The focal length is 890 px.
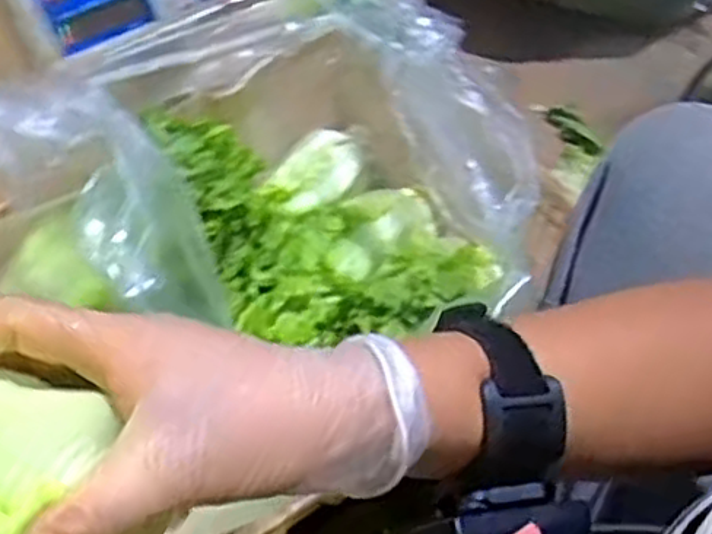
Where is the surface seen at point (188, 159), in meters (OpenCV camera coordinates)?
(-0.133, -0.087, 0.713)

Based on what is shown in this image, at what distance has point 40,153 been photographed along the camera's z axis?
51.9 centimetres

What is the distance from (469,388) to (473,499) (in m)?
0.047

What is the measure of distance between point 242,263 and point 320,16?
9.07 inches

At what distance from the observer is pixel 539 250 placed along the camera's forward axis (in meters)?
0.759

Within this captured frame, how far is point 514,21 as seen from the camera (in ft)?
4.541

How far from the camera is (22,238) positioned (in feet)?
2.336

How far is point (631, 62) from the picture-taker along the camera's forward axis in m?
1.142

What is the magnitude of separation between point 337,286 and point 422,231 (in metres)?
0.111

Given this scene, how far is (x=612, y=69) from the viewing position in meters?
1.128

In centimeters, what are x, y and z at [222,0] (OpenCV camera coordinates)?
(-12.2, -24.5, 81.4)

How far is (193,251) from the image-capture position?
527mm

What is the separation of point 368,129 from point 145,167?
0.391 meters

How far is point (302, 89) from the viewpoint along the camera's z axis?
881 mm

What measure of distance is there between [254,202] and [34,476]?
21.62 inches

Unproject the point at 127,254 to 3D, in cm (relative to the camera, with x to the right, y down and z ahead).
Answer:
(-12.5, -0.7, 48.9)

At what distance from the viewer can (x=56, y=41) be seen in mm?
747
